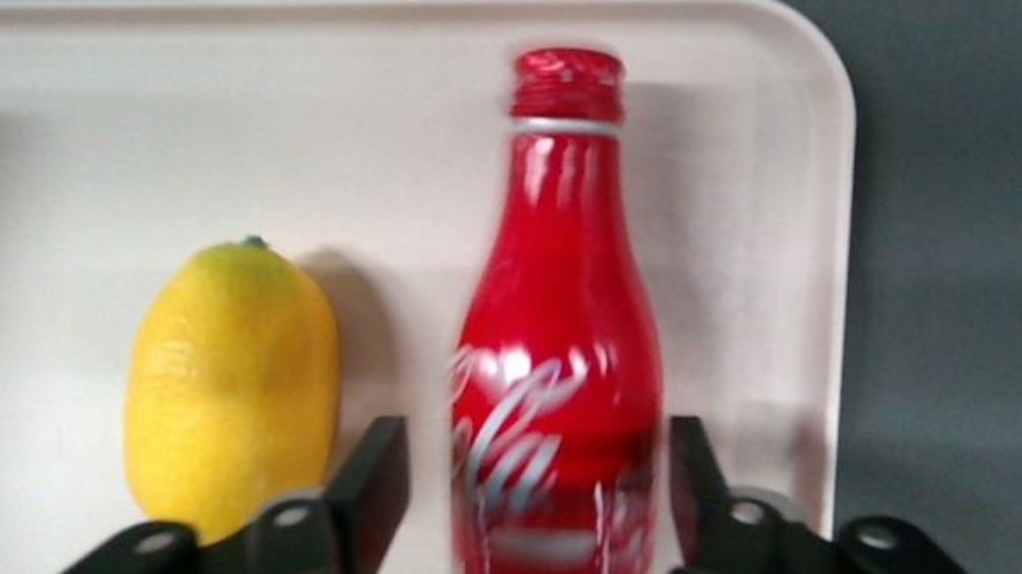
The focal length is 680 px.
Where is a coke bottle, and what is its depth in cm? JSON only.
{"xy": [562, 372], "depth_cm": 14.4}
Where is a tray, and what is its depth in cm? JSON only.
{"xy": [353, 90], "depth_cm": 21.8}
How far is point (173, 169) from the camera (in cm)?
22.9
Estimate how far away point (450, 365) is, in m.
0.209
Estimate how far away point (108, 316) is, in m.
0.232
